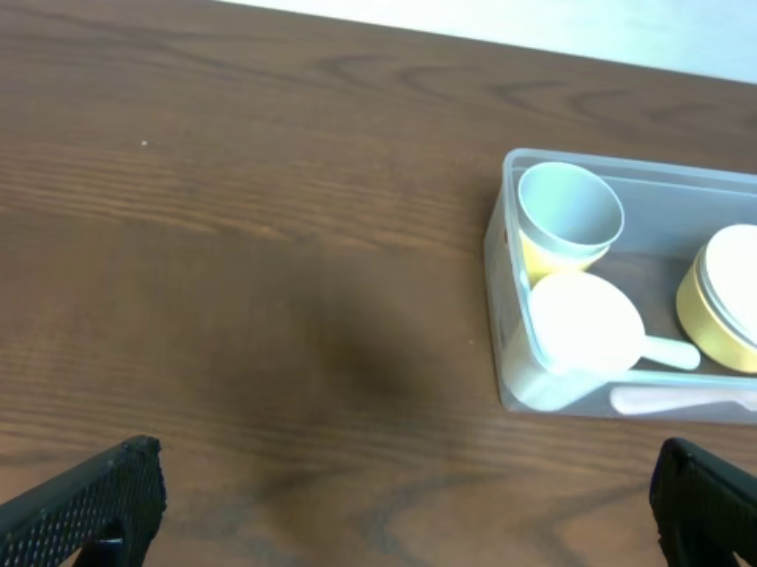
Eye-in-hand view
Input: lateral delta fingertips to the yellow bowl seen at <718, 340>
Measure in m. No need to be exact. Count left as positive.
Output: -0.24
Input: How far forward must the end effector still travel before its fingertips draw even with the yellow bowl seen at <718, 340>? Measure in m. No need to be exact.
Output: 0.26
